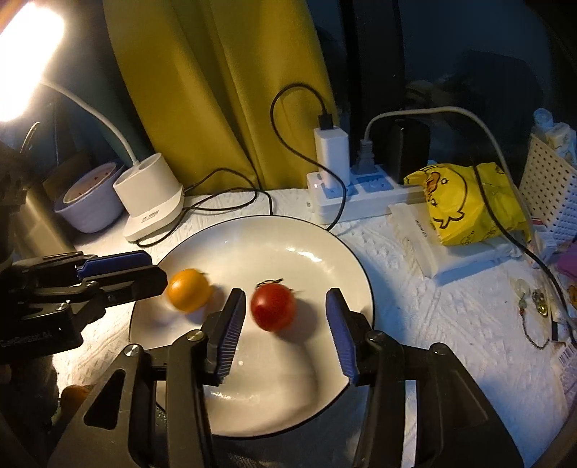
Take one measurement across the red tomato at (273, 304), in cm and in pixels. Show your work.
Physical span ≈ 3.5 cm
Opposite edges: (273, 279), (273, 332)
Span in the image = 332 - 279 = 53 px
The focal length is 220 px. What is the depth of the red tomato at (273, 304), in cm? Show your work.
Distance from the camera = focal length * physical span / span in the image = 220 * 3.5 / 53 = 14.5 cm
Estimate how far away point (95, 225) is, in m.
0.261
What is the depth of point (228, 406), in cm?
10.5
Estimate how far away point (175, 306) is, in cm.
14.8
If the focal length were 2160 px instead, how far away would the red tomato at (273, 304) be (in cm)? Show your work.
Distance from the camera = focal length * physical span / span in the image = 2160 * 3.5 / 53 = 142.6 cm
